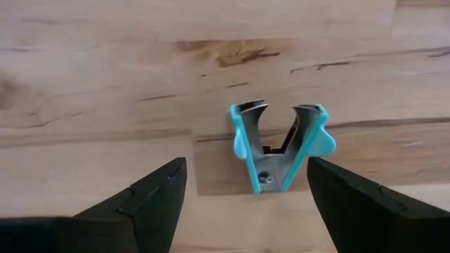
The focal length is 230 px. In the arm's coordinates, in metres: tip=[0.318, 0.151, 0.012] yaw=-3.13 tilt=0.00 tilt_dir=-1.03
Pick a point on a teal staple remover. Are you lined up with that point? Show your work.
Teal staple remover: at (279, 146)
Going straight down, the gripper lands at: (248, 150)
Offset right in the picture ≈ 0.020 m
Offset up in the picture ≈ -0.003 m
Picture right, in the arm's axes = (cos(yaw), sin(yaw)) = (cos(-3.13), sin(-3.13)) = (-1.000, -0.012)
Picture up, in the arm's axes = (-sin(yaw), cos(yaw)) = (0.012, -1.000)
Move = offset right × picture right + offset up × picture up = 0.020 × (-1.000, -0.012) + (-0.003) × (0.012, -1.000) = (-0.020, 0.003) m
Target = tip + move = (0.318, 0.151) + (-0.020, 0.003) = (0.298, 0.154) m
Length of the move = √((-0.020)² + 0.003²) = 0.02022 m
Lined up (within 0.02 m)? 0.02022 ≥ 0.02, so no
